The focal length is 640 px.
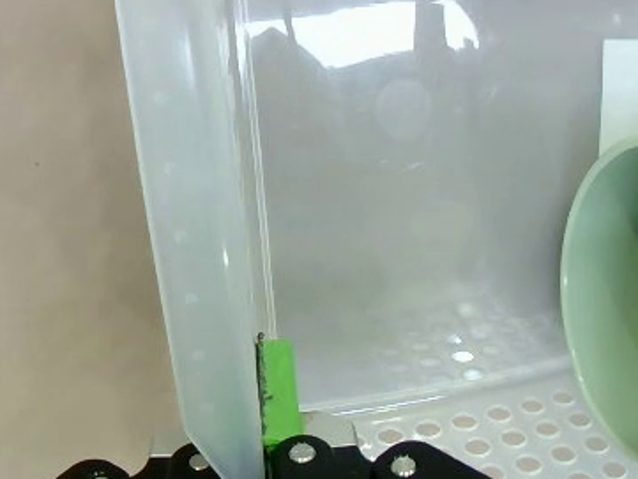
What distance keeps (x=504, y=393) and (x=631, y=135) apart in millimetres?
90

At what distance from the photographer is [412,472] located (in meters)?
0.098

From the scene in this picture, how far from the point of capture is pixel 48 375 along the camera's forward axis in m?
0.180

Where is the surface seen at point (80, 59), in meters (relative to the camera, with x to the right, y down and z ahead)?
(-0.059, -0.045, 0.147)

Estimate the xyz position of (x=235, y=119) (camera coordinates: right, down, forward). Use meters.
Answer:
(-0.020, -0.030, 0.156)

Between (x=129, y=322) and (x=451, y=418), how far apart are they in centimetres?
10.3

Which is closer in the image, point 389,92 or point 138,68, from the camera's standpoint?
point 138,68

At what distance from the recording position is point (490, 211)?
0.179m

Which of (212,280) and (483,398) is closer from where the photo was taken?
(212,280)

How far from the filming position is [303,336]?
7.52 inches

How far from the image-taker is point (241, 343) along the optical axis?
0.314 ft

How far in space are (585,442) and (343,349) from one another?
82 millimetres

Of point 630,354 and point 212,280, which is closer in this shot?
point 212,280

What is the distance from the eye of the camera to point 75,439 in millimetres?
191

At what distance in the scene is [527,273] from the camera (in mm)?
189

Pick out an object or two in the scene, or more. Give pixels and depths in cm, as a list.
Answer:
- wall [195,197]: 8.3 cm

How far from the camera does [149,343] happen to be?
0.181 metres

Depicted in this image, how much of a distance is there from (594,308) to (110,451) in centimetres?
16.0
